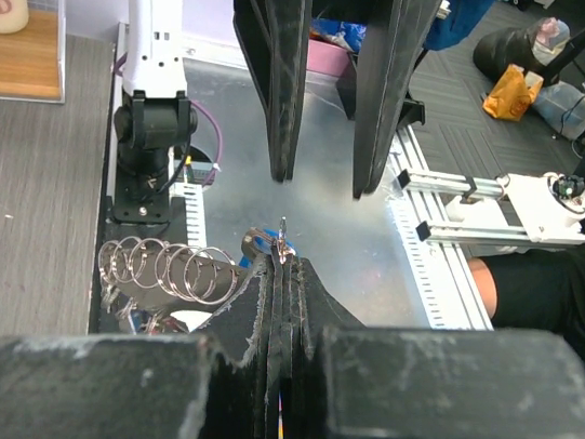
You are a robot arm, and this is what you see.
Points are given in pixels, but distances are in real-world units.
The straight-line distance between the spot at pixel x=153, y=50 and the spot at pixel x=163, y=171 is 7.3 inches.
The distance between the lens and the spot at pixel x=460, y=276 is 28.7 inches.
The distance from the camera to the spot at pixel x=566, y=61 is 111.7 inches.
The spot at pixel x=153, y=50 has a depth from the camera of 17.4 inches.
